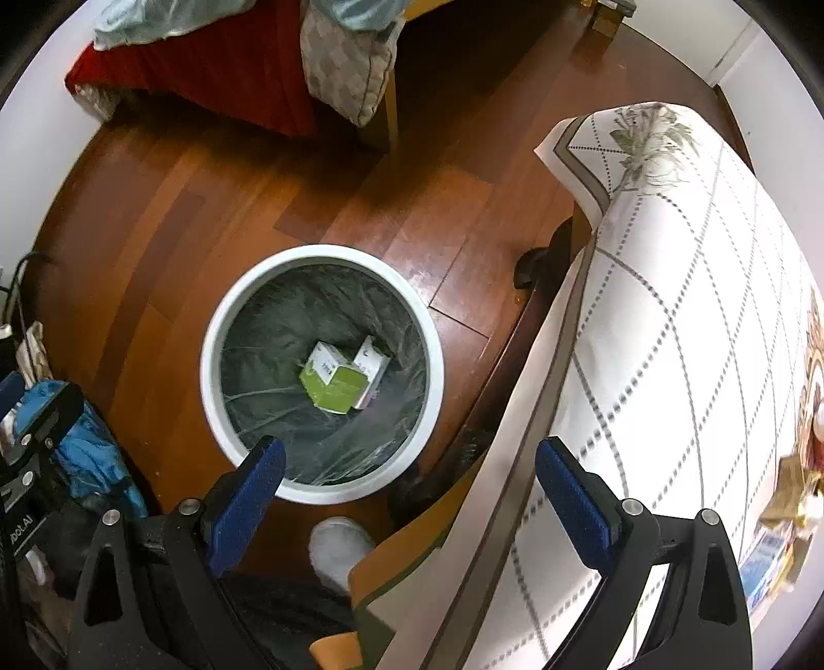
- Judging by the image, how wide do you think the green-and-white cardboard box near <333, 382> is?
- 0.098 meters
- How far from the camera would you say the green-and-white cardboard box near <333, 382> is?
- 0.438 meters
